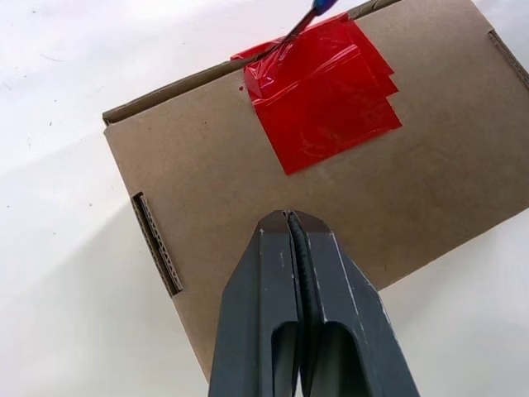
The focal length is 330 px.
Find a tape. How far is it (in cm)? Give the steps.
Location: (323, 90)
Edge pixels: (259, 118), (386, 63)
Span in pixels = sqrt((386 - 259)^2 + (118 - 63)^2) = 138 px
Actual span: about 5.0 cm
Depth = focal length * actual span / span in pixels = 330 * 5.0 / 138 = 12.0 cm
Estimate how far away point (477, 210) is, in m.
0.103
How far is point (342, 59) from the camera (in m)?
0.118
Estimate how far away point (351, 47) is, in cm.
11.9
